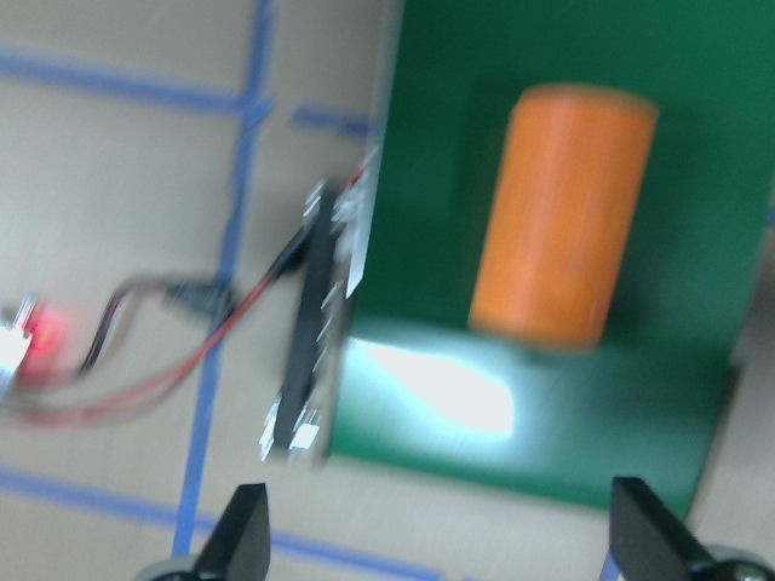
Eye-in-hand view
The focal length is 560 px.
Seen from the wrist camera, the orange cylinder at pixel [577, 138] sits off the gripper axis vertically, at 105 mm up.
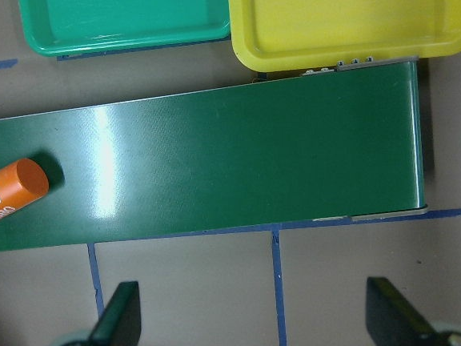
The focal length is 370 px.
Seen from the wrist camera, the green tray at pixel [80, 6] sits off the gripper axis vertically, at 202 mm up.
